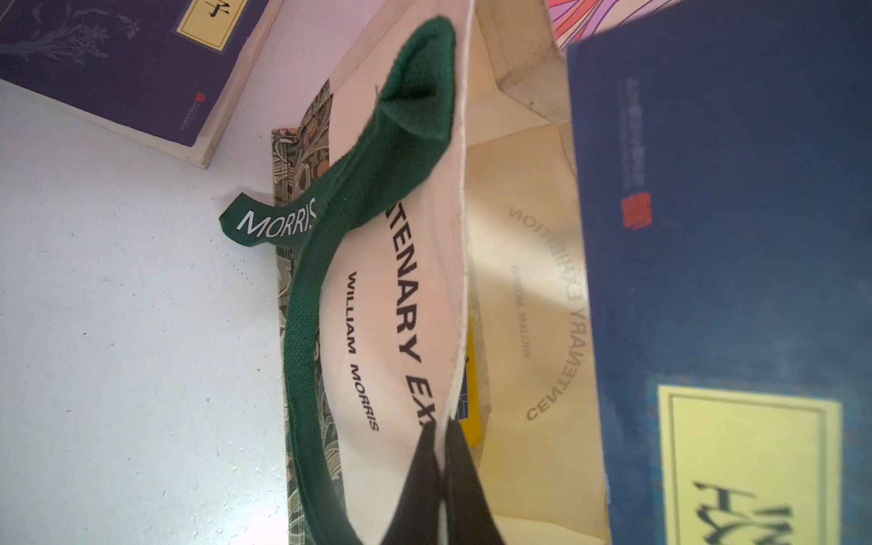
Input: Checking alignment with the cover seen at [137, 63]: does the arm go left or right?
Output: left
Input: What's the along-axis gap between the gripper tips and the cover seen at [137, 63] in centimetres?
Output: 18.4
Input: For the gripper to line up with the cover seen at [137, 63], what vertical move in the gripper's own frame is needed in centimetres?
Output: 11.1 up
